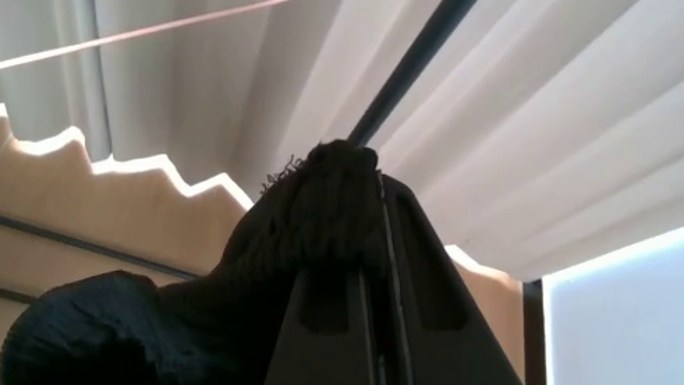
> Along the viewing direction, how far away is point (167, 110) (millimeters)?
Around 1089mm
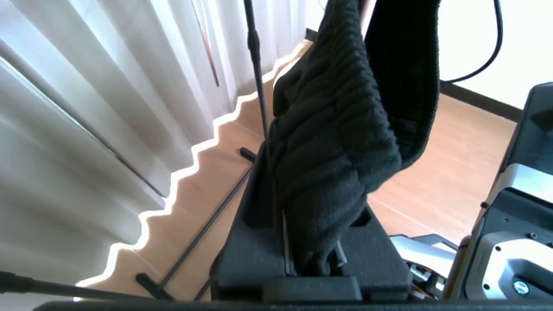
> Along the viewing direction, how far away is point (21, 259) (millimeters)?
Around 878mm
